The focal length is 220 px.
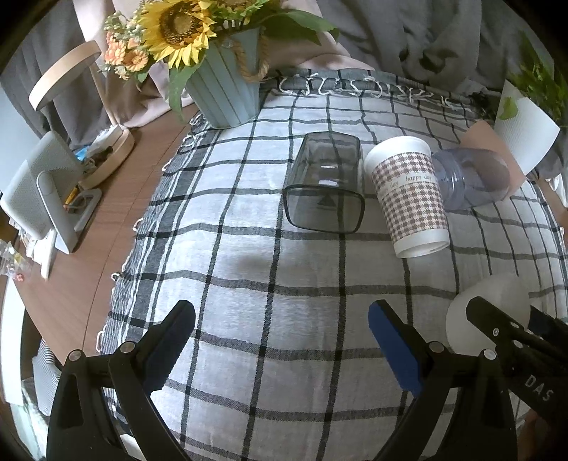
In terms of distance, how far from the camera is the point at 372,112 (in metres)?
0.298

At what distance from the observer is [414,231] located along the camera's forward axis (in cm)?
14.2

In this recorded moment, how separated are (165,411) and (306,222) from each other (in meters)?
0.229

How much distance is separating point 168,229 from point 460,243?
1.065 ft

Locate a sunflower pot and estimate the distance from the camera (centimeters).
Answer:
(227,92), 25.7 centimeters

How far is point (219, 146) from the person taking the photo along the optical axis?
294 millimetres

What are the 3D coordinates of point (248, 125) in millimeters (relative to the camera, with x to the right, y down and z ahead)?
(-54, -187, 315)

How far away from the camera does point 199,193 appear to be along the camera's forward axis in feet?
0.819

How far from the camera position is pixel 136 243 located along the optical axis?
0.228 meters

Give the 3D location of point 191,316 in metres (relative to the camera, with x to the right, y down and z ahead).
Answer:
(-0.047, 0.039, 0.101)

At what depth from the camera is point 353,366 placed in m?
0.141

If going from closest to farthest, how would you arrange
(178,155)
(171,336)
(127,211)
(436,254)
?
(171,336) < (436,254) < (127,211) < (178,155)

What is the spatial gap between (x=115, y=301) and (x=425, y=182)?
33.5cm

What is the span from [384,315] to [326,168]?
122mm

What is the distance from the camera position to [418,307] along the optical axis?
154 mm

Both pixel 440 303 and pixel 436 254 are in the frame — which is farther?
pixel 436 254

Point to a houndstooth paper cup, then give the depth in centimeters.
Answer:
(408, 195), 14.6 centimeters

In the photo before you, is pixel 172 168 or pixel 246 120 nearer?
pixel 172 168

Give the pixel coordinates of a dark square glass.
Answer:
[325,184]

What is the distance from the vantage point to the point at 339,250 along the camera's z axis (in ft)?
0.624
